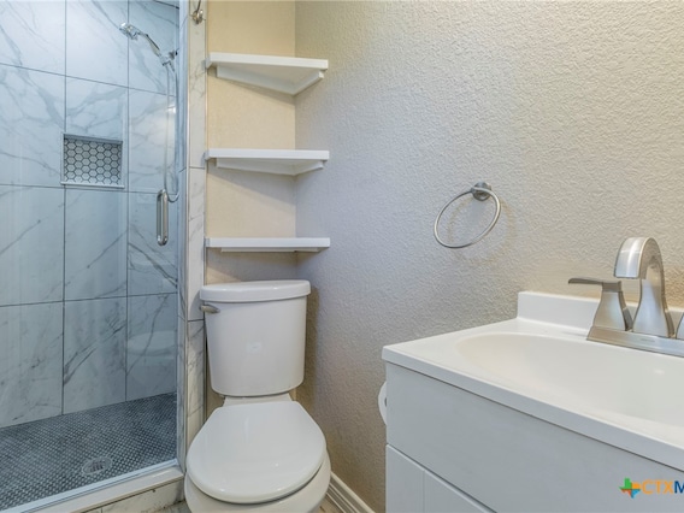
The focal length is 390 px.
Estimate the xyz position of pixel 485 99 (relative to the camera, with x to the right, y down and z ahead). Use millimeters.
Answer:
(354, -388, 963)

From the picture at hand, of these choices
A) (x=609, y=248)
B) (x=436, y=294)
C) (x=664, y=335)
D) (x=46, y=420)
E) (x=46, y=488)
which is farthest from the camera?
(x=46, y=420)

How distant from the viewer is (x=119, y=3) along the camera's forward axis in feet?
6.49

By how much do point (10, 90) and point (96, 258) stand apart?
0.84 m

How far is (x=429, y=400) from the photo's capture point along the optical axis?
0.57 meters

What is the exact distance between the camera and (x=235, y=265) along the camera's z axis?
5.18 feet

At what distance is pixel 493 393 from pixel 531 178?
1.88 feet

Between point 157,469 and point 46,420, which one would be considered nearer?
point 157,469

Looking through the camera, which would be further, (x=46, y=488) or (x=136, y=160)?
(x=136, y=160)

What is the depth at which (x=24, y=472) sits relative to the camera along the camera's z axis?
1486 mm

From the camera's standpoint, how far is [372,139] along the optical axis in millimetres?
1285

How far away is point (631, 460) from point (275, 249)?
136cm

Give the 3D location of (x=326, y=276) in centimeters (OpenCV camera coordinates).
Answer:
(-6, 8, 151)

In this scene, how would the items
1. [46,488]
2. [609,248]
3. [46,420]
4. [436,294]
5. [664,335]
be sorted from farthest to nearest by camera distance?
[46,420]
[46,488]
[436,294]
[609,248]
[664,335]

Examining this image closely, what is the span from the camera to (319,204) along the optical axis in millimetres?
1550

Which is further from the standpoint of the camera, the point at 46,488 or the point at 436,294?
the point at 46,488

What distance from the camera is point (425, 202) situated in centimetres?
110

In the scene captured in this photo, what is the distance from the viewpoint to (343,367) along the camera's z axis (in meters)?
1.41

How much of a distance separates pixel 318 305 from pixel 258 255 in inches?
13.1

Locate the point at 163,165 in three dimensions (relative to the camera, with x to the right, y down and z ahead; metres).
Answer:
(-0.96, -0.49, 2.07)

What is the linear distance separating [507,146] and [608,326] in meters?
0.45

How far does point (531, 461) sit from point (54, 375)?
7.29 feet

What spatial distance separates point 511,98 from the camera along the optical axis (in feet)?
3.00
